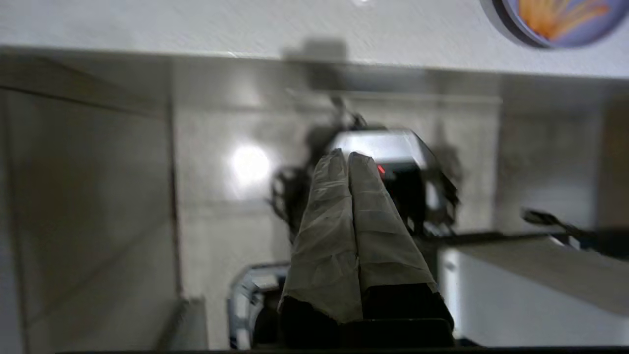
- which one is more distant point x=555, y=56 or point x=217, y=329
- I think point x=217, y=329.
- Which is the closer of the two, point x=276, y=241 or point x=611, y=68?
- Point x=611, y=68 is closest.
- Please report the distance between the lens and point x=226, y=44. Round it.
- Point x=226, y=44 sits about 36cm away.
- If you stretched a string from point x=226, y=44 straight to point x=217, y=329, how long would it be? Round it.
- About 117cm apart.
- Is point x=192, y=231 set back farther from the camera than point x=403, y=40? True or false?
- true
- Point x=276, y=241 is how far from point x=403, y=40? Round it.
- Around 93cm.
